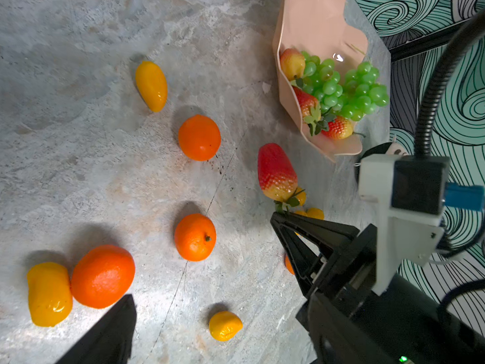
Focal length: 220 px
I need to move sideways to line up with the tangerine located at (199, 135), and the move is 2.2 centimeters to the left.
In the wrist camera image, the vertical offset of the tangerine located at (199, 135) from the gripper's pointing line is 2.5 centimeters up.
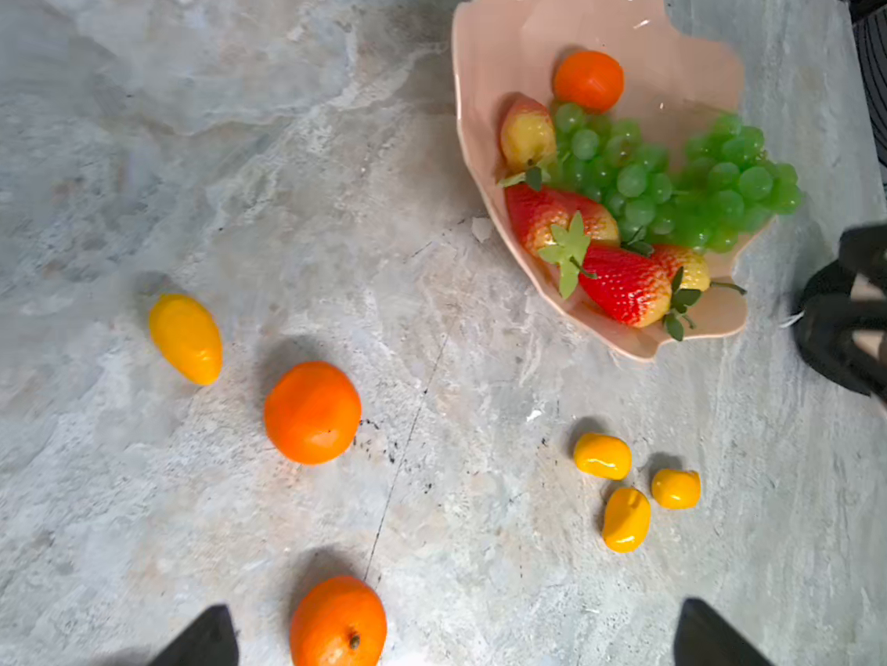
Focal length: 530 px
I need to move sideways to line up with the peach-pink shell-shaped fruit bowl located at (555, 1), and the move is 6.3 centimeters to the right.
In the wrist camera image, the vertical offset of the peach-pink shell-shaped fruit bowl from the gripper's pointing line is 10.6 centimeters up.
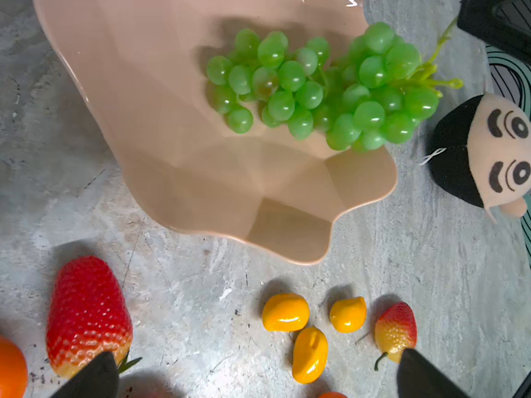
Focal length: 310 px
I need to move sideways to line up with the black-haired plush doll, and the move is 23.6 centimeters to the right.
